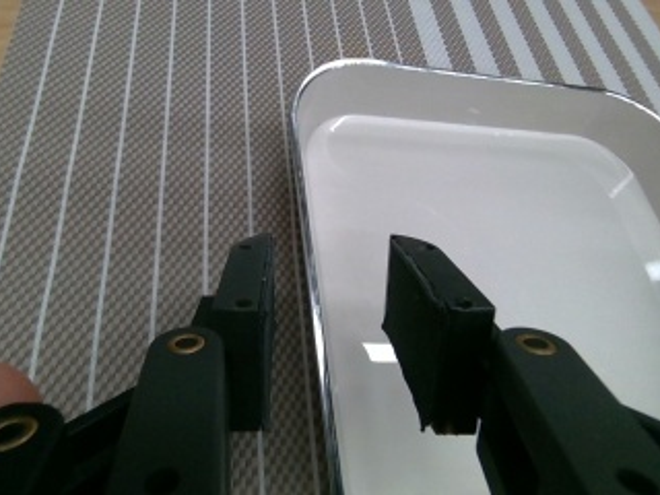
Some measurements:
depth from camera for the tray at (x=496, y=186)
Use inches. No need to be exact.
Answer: 6 in
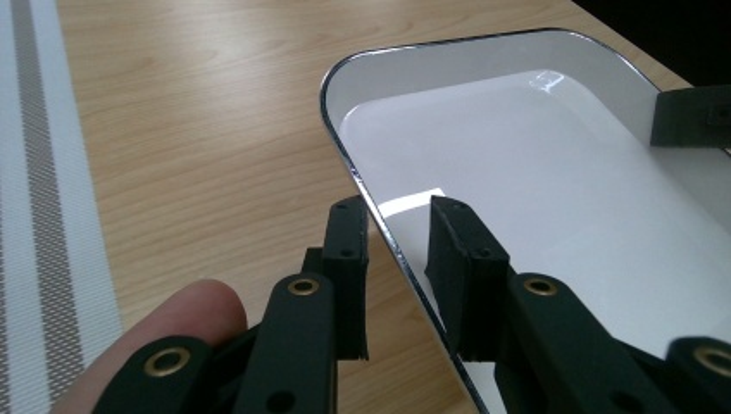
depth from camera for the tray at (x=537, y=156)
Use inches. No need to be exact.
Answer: 7 in
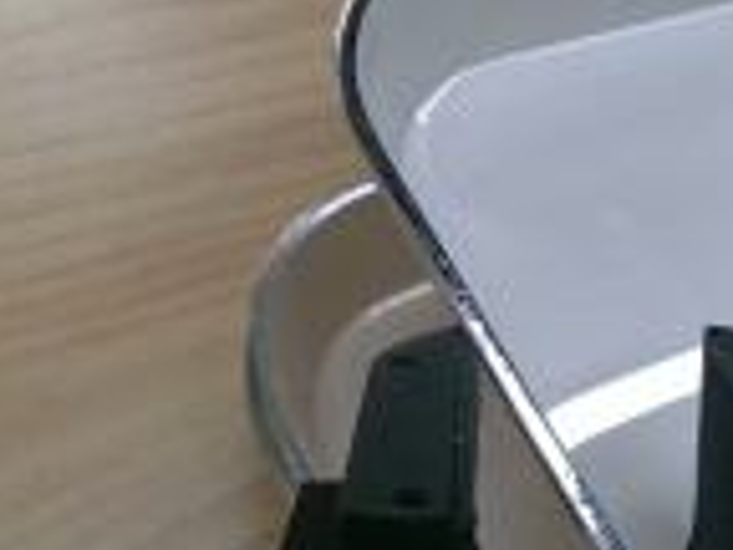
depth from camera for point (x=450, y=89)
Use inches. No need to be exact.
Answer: 7 in
